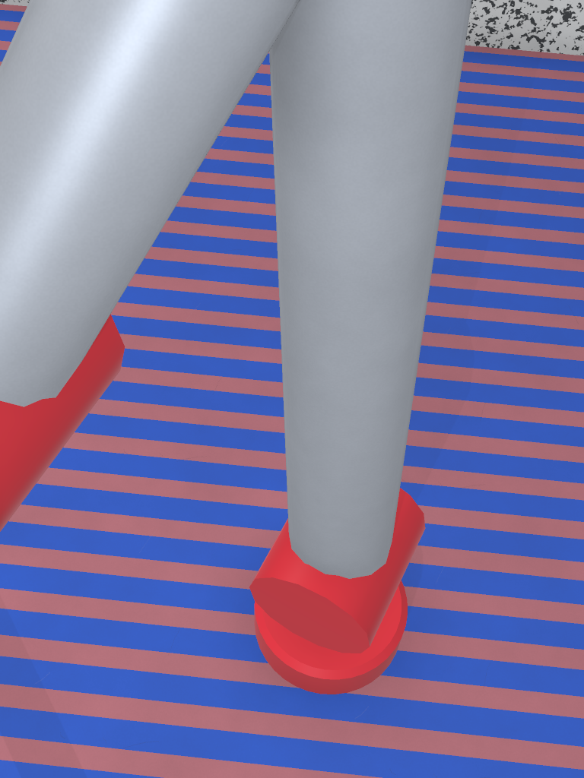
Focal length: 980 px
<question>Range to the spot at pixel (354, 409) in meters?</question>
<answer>0.357</answer>
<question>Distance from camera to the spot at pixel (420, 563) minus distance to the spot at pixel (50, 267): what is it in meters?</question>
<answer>0.382</answer>
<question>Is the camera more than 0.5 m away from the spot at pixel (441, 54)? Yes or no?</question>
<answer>No.</answer>
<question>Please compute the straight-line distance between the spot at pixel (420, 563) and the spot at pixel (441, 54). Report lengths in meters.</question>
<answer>0.423</answer>
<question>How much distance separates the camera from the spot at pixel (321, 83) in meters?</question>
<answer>0.245</answer>
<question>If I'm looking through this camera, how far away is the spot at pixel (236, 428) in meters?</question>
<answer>0.668</answer>
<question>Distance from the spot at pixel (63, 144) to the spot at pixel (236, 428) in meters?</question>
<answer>0.458</answer>
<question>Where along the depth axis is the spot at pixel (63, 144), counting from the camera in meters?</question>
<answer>0.217</answer>
